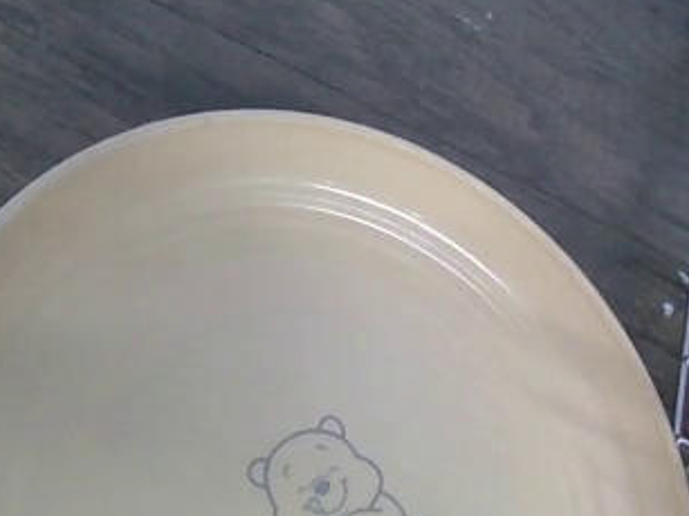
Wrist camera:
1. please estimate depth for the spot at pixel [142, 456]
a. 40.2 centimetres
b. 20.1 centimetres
b. 20.1 centimetres
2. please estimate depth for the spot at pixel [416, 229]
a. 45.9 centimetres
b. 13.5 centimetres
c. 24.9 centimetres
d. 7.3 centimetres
c. 24.9 centimetres
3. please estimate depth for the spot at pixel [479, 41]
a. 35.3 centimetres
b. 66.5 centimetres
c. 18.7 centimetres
a. 35.3 centimetres
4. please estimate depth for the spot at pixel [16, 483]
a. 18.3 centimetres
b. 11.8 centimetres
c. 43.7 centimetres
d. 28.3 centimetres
a. 18.3 centimetres
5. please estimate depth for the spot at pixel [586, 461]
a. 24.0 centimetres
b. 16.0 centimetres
a. 24.0 centimetres
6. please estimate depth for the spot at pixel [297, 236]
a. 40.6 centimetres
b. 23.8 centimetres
b. 23.8 centimetres
